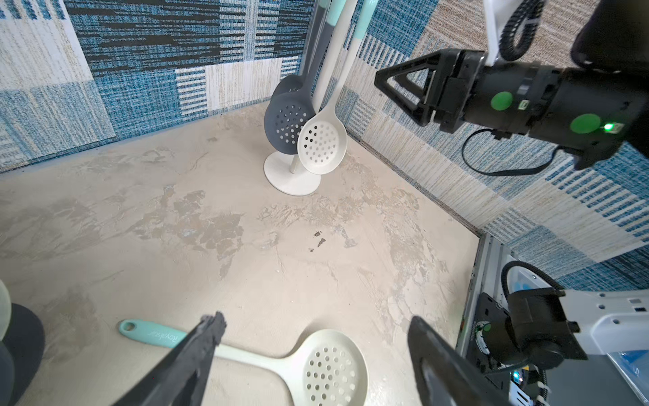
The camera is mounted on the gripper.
what is distance between the point at [157, 177] and the table @ [211, 245]
[centimeters] Roughly is fine. Don't use digits.
seventeen centimetres
What's the depth of the table @ [211, 245] in this frame, in centimeters? Roughly is fine. Don't use digits.
thirty-nine centimetres
is the camera less than 10 centimetres away from the point at [101, 327]
no
Is the point at [217, 66] more in the foreground than the point at [384, 115]?
yes
Could you figure out which of the point at [419, 189] and the point at [371, 237] is farther away?
the point at [419, 189]
how far apart the point at [371, 237] and the point at [114, 71]
[centimeters] Roughly is fine. Don't use digits.
fifty-eight centimetres
distance from camera to the point at [114, 71], in centimeters? Roughly is fine. Don't use digits.
forty-one centimetres
